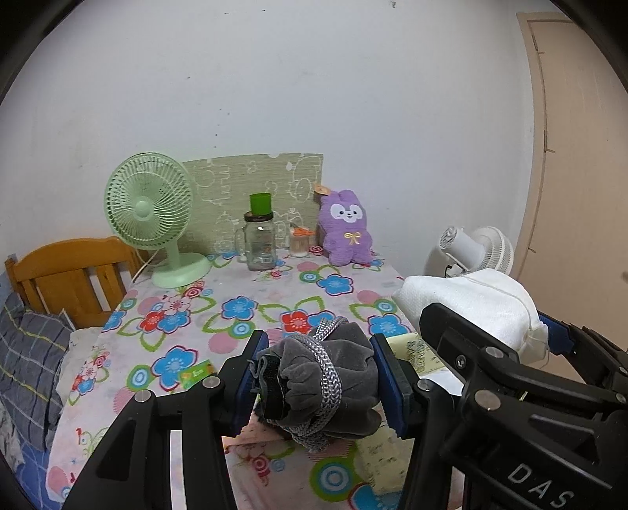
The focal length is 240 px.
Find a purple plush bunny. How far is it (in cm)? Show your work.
Position in the image: (347, 228)
Edge pixels: (324, 232), (366, 224)
Size in pixels = sqrt((366 - 324)^2 + (232 - 224)^2) = 43 px
True size: about 11.8 cm
Depth = focal length * true size / size in pixels = 240 * 11.8 / 43 = 65.9 cm
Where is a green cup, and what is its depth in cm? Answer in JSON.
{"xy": [260, 203], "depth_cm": 53.9}
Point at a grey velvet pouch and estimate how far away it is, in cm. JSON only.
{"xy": [328, 387], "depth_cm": 7.7}
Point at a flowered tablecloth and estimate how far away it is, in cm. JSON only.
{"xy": [236, 310], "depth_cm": 46.0}
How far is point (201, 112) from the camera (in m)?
0.50
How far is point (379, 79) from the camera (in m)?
0.54
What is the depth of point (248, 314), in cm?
45.3
